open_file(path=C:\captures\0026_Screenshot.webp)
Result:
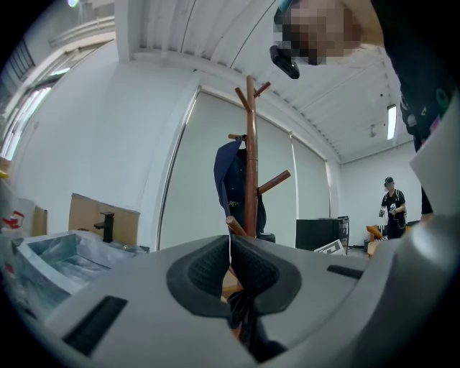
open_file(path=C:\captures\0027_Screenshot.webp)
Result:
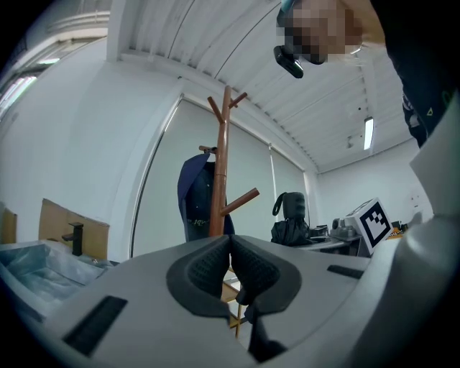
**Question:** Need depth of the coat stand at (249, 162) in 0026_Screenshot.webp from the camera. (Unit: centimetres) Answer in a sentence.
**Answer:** The coat stand at (249, 162) in 0026_Screenshot.webp sits 29.9 cm from the camera.

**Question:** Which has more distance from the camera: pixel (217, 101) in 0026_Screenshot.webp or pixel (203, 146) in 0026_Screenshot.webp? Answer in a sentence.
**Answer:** Looking at pixel (203, 146) in 0026_Screenshot.webp and pixel (217, 101) in 0026_Screenshot.webp, the one further back is pixel (217, 101) in 0026_Screenshot.webp.

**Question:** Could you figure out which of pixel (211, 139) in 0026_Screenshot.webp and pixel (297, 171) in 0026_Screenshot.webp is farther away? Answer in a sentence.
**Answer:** Seen from the camera, of pixel (211, 139) in 0026_Screenshot.webp and pixel (297, 171) in 0026_Screenshot.webp the further one is pixel (297, 171) in 0026_Screenshot.webp.

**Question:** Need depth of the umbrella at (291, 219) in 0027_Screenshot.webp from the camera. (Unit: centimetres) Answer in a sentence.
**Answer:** Looking through the camera, the umbrella at (291, 219) in 0027_Screenshot.webp is about 16.8 cm away.

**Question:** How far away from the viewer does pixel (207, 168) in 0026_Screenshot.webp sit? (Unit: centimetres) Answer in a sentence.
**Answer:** Pixel (207, 168) in 0026_Screenshot.webp has a depth from the camera of 109.9 cm.

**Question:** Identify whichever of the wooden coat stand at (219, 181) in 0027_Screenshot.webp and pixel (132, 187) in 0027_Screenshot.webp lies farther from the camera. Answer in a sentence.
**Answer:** Between the wooden coat stand at (219, 181) in 0027_Screenshot.webp and pixel (132, 187) in 0027_Screenshot.webp, the one lying at greater depth is pixel (132, 187) in 0027_Screenshot.webp.

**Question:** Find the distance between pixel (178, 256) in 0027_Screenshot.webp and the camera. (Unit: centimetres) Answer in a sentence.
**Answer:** Pixel (178, 256) in 0027_Screenshot.webp sits 5.9 cm from the camera.

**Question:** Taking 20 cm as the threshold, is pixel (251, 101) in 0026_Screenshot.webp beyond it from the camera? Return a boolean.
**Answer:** true

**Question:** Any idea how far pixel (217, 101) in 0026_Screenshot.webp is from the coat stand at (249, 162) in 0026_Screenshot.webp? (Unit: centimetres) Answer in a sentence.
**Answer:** In the real scene, pixel (217, 101) in 0026_Screenshot.webp and the coat stand at (249, 162) in 0026_Screenshot.webp are separated by 156.1 cm, point to point.

